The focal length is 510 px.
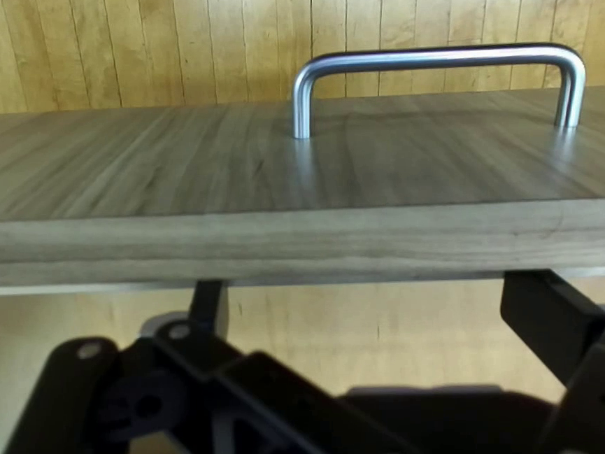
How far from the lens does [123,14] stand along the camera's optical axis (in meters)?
0.84

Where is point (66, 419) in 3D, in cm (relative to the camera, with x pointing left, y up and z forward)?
(4.0, -3.2, 8.4)

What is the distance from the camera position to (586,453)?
73 millimetres

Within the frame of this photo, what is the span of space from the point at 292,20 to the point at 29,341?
0.77 meters

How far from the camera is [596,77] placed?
922 millimetres

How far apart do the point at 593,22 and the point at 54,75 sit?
928 millimetres

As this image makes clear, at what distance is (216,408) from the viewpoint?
0.09m

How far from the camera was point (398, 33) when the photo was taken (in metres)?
0.88

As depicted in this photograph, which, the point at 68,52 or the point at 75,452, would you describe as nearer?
the point at 75,452

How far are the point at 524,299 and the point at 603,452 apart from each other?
0.08 meters

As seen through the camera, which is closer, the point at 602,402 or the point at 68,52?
the point at 602,402

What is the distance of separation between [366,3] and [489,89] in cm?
26.5

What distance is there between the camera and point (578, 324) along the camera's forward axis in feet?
0.41

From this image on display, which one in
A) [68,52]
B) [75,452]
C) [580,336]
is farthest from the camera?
[68,52]

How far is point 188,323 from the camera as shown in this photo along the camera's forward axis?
11.3cm

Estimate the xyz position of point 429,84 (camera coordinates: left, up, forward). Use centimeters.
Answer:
(-22.2, 25.0, 91.1)

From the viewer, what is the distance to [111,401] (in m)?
0.10
